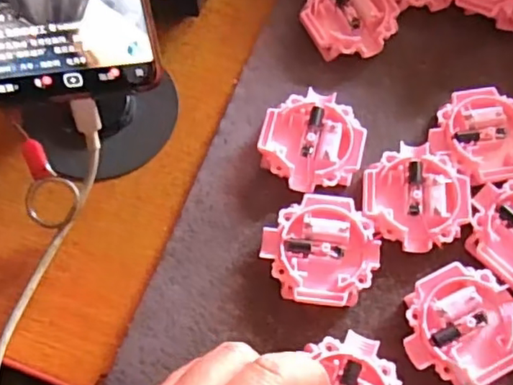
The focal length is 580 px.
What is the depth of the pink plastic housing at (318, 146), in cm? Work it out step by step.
Edges: (258, 139), (366, 138)
True size ≈ 5.6 cm
Apparent size = √((366 − 258)² + (139 − 138)²) = 108 px
Depth = focal length × true size / apparent size = 580 × 5.6 / 108 = 30.1 cm
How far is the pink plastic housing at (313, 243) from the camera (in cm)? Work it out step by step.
Edges: (259, 251), (380, 250)
True size ≈ 5.9 cm
Apparent size = √((380 − 259)² + (251 − 250)²) = 121 px
Depth = focal length × true size / apparent size = 580 × 5.9 / 121 = 28.3 cm
